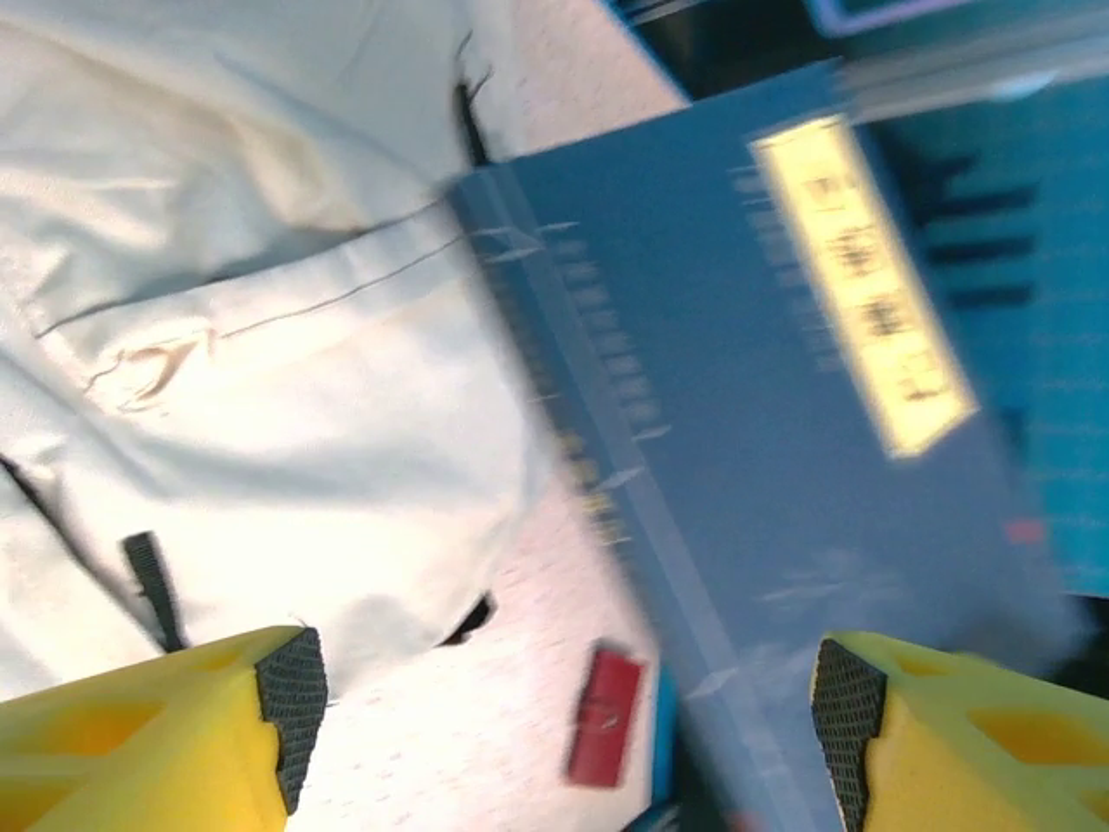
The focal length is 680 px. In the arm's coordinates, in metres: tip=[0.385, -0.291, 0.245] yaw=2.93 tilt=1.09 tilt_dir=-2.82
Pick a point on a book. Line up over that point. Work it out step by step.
Book: at (761, 399)
Spot straight below the gripper: left of the image
Gap right in the image ≈ 0.078 m
Gap up in the image ≈ 0.037 m
Image right, in the arm's axes = (cos(yaw), sin(yaw)) = (cos(2.93), sin(2.93)) = (-0.978, 0.210)
Image up, in the arm's axes = (-sin(yaw), cos(yaw)) = (-0.210, -0.978)
Move = gap right * image right + gap up * image up = 0.078 * (-0.978, 0.210) + 0.037 * (-0.210, -0.978) = (-0.084, -0.020) m
New position = tip + move = (0.385, -0.291) + (-0.084, -0.020) = (0.301, -0.311) m
Length of the move = sqrt((-0.084)^2 + (-0.020)^2) = 0.086 m
Already lined up (within 0.02 m)? 0.086 >= 0.02, so no
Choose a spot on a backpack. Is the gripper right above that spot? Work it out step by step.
Backpack: at (226, 345)
Spot straight below the gripper: left of the image
Gap right in the image ≈ 0.058 m
Gap up in the image ≈ 0.058 m
Image right, in the arm's axes = (cos(yaw), sin(yaw)) = (cos(2.93), sin(2.93)) = (-0.978, 0.210)
Image up, in the arm's axes = (-sin(yaw), cos(yaw)) = (-0.210, -0.978)
Move = gap right * image right + gap up * image up = 0.058 * (-0.978, 0.210) + 0.058 * (-0.210, -0.978) = (-0.069, -0.045) m
New position = tip + move = (0.385, -0.291) + (-0.069, -0.045) = (0.316, -0.336) m
Length of the move = sqrt((-0.069)^2 + (-0.045)^2) = 0.082 m
Lined up (within 0.02 m)? 0.082 >= 0.02, so no
